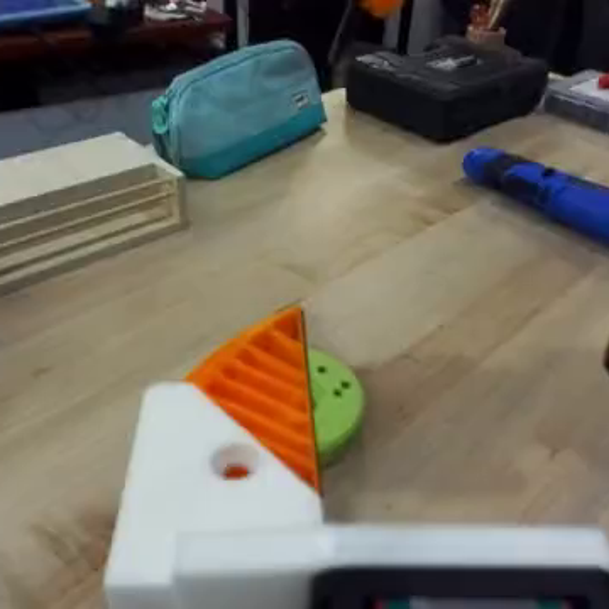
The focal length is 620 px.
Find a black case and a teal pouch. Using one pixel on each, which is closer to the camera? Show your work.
Black case: pixel (445, 83), depth ≈ 71.9 cm
Teal pouch: pixel (239, 104), depth ≈ 63.2 cm
Depths: 63.2 < 71.9
Closer: teal pouch
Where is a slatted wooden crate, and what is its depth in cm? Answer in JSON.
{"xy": [49, 207], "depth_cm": 48.5}
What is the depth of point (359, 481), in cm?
34.6
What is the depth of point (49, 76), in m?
1.406
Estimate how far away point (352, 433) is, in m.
0.361
